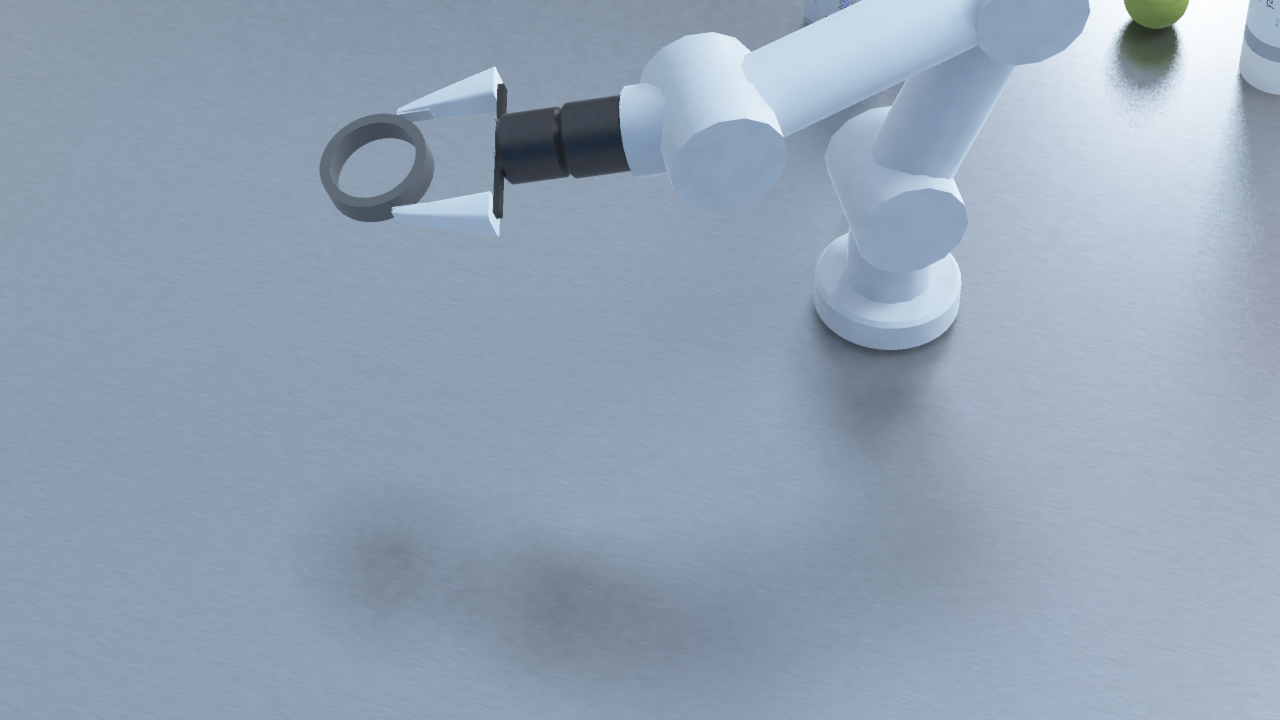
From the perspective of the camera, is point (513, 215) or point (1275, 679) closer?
point (1275, 679)

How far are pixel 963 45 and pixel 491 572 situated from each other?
59.8 cm

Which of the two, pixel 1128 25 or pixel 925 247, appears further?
pixel 1128 25

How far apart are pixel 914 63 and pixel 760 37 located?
0.566 meters

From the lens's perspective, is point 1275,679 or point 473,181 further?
point 473,181

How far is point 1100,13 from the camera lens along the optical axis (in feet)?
13.931

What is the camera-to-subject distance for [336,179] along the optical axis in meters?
3.715

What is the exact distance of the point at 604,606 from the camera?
3.698 meters

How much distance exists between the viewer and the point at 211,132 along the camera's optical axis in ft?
13.449

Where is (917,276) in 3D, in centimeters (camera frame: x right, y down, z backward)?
(24.7, -7.4, -389.8)

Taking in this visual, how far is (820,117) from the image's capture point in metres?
3.648

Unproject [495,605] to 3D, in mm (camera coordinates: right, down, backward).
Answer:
(-122, 207, -3697)

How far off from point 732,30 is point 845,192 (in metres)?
0.420

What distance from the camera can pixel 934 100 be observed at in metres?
3.759

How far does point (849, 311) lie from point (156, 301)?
0.623 meters

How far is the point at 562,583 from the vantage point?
146.28 inches

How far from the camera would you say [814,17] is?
13.820 feet

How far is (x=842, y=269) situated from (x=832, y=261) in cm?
1.3

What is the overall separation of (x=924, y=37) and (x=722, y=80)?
18.2cm

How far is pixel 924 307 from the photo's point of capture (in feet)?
12.822

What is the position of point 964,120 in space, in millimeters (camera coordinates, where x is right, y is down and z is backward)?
(279, -206, -3768)
